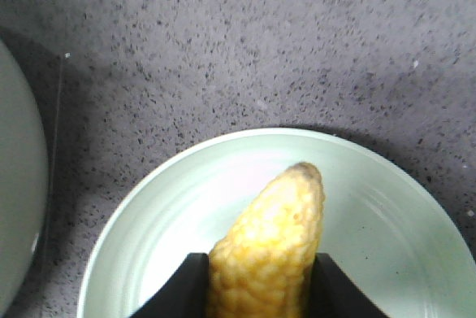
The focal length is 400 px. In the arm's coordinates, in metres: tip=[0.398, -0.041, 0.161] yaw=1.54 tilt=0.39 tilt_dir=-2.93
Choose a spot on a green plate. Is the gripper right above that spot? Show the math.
Green plate: pixel (388, 235)
Where the gripper would land: (260, 285)
Error right in the picture ≈ 0.054 m
Error up in the picture ≈ 0.009 m
Picture right, in the arm's axes = (cos(yaw), sin(yaw)) = (cos(1.54), sin(1.54)) = (0.031, 1.000)
Picture up, in the arm's axes = (-sin(yaw), cos(yaw)) = (-1.000, 0.031)
Move = error right · picture right + error up · picture up = 0.054 · (0.031, 1.000) + 0.009 · (-1.000, 0.031) = (-0.007, 0.054) m
New position = tip + move = (0.398, -0.041) + (-0.007, 0.054) = (0.391, 0.013) m
Length of the move = √((-0.007)² + 0.054²) = 0.054 m
Lined up (within 0.02 m)? 0.054 ≥ 0.02, so no
